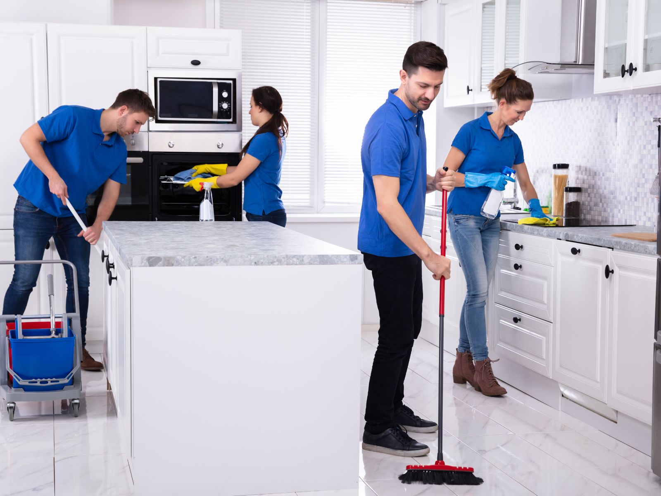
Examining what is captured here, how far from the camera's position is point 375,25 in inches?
207

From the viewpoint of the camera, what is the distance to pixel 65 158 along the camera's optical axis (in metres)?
3.64

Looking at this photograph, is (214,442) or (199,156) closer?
(214,442)

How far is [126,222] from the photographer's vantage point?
11.1 feet

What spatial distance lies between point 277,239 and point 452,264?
5.98 feet

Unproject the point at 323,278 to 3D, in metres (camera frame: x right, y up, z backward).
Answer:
(-0.02, -0.09, -2.33)

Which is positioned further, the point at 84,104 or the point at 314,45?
the point at 314,45

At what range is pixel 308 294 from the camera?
232 cm

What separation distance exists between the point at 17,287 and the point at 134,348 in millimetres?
1869

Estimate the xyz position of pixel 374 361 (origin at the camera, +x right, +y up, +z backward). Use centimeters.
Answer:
(16, -41, -275)

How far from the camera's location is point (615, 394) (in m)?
2.96

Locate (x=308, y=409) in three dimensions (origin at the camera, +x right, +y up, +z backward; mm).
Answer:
(-68, -504, -2361)

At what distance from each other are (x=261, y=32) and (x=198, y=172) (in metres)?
1.42

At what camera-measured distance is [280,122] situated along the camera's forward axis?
386 centimetres

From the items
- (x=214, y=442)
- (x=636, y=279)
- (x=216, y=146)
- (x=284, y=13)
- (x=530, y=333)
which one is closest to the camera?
(x=214, y=442)

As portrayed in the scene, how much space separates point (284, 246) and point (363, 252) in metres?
0.33

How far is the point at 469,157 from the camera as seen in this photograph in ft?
11.5

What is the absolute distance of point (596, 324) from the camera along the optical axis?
120 inches

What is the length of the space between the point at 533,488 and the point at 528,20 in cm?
232

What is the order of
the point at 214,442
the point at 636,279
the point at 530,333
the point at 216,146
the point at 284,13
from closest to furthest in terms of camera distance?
the point at 214,442, the point at 636,279, the point at 530,333, the point at 216,146, the point at 284,13

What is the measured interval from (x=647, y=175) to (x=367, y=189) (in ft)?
5.12

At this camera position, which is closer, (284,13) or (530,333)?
(530,333)

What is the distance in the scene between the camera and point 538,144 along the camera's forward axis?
14.6 feet
